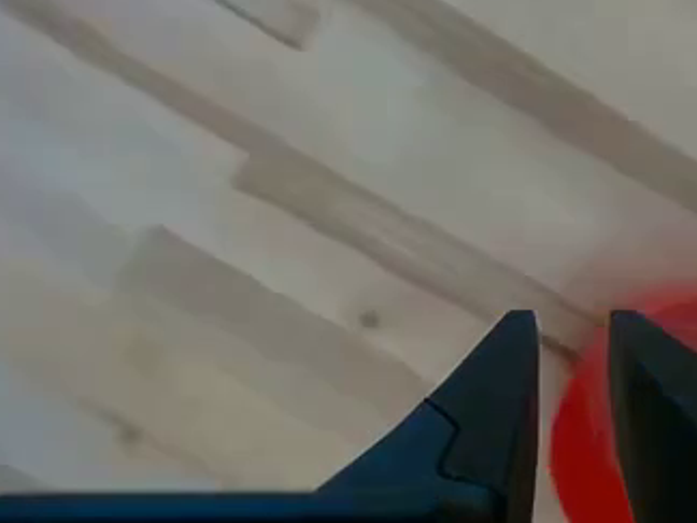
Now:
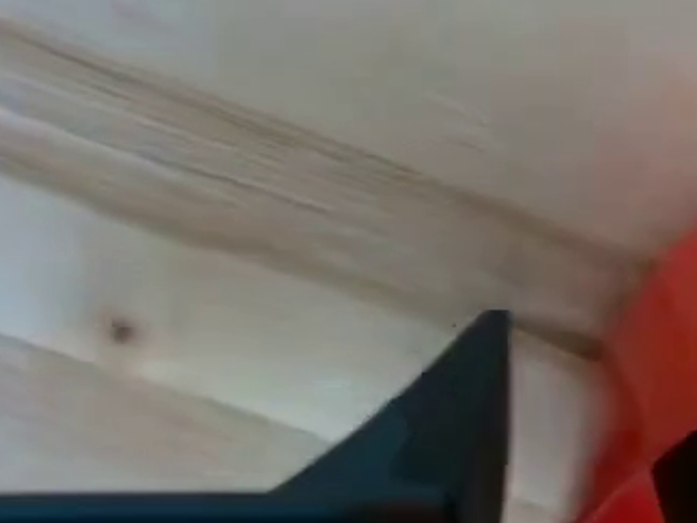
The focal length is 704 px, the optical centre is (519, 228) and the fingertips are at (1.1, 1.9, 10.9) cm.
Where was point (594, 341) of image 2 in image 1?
[571, 351]
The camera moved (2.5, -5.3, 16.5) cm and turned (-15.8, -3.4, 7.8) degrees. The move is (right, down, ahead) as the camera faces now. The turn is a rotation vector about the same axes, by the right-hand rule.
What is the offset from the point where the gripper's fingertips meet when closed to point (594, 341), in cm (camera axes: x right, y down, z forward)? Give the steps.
Match in image 1: (571, 351)
Lens distortion: small
With the camera's turn undone = (571, 351) rotated by (15.8, 3.4, -7.8) degrees = (616, 145)
Parallax in y = 145 − 341 = -196 px
Pixels from centre = 145 − 228 = -83 px
Depth = (focal length × move down − pixels from centre × move ahead) / parallax = (704 × (-5.3) − (-83) × 16.5) / (-196) = (-3731.2 − (-1369.5)) / (-196) = -2361.7 / (-196) = 12.0 cm
Right of the camera = (x − centre x) × depth / focal length = (594 − 519) × 12.0 / 704 = 1.3 cm
Down from the camera = (y − centre y) × depth / focal length = (341 − 228) × 12.0 / 704 = 1.9 cm
Offset = (right, down, depth) − fingertips = (1.3, 1.9, 12.0) − (1.1, 1.9, 10.9) = (0.2, 0.0, 1.1) cm
Between the fingers? maybe
